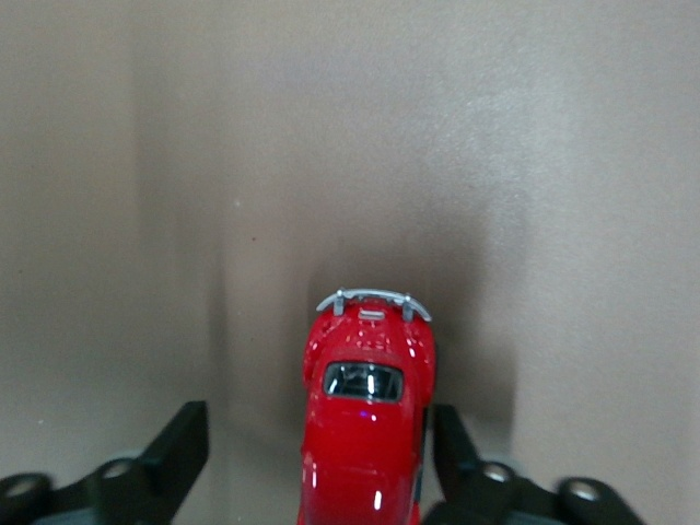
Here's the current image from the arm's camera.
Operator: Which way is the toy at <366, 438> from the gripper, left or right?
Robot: Right
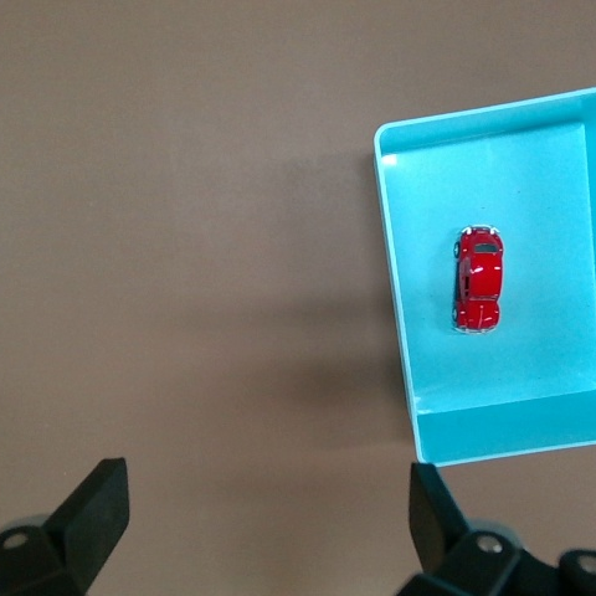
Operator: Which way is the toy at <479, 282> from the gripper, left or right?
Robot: Right
